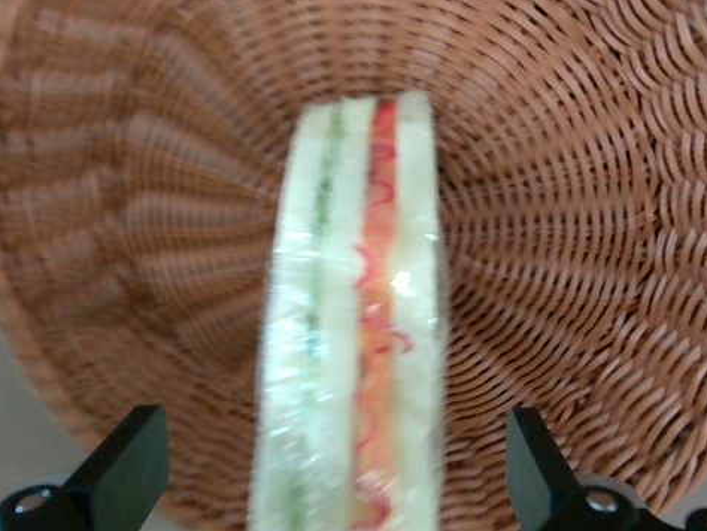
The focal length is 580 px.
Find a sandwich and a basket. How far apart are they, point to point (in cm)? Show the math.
Sandwich: at (352, 373), depth ≈ 15.8 cm
Basket: at (619, 163), depth ≈ 21.5 cm
Gap across the image ≈ 11.6 cm
Depth gap = 21.5 - 15.8 = 5.7 cm
Distance = √(gap across the image² + depth gap²) = √(11.6² + 5.7²) = 12.9 cm
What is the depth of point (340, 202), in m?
0.173
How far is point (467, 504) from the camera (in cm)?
24.6
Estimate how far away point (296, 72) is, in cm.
22.1
